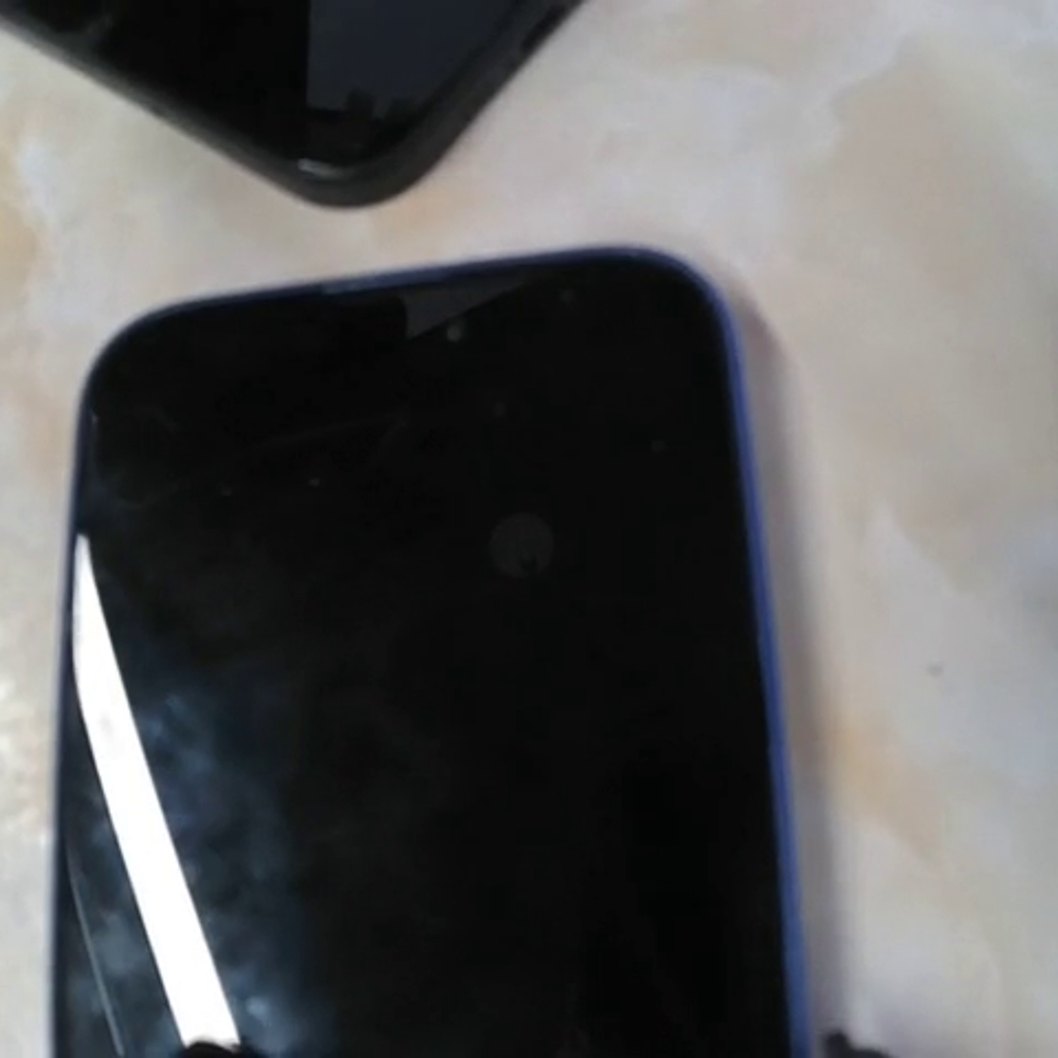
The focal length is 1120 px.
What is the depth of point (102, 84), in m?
0.14
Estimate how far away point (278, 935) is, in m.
0.10
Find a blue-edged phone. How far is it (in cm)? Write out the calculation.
Pixel: (419, 759)
Opposite edges: (67, 654), (765, 654)
Span in the image = 765 - 67 = 698 px
Physical span ≈ 7.1 cm
Distance = focal length * physical span / span in the image = 1120 * 7.1 / 698 = 11.4 cm
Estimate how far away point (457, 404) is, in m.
0.11
